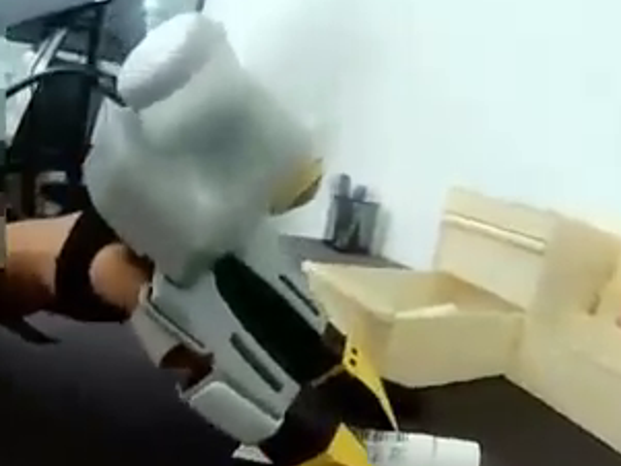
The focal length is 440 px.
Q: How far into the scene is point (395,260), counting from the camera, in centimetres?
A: 81.1 cm
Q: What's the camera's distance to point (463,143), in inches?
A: 27.0 in
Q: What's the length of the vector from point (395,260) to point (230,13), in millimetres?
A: 1658 mm
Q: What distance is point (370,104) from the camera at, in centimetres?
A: 92.1 cm
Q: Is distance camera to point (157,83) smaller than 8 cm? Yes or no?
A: no
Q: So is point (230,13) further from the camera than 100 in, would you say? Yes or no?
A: no
